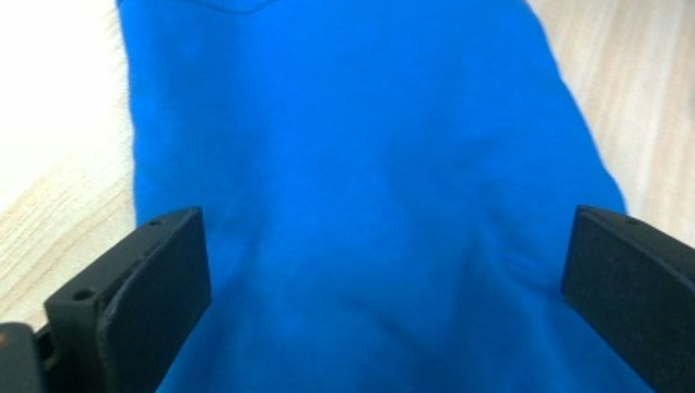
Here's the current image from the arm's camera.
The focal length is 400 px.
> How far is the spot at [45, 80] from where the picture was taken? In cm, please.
Somewhere near 14.6 centimeters.
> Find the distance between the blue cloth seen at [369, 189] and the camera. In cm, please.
Approximately 10.8 centimeters.
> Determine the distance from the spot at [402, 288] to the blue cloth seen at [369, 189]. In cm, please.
approx 2.7 centimeters
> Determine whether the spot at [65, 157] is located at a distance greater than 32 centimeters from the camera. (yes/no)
no
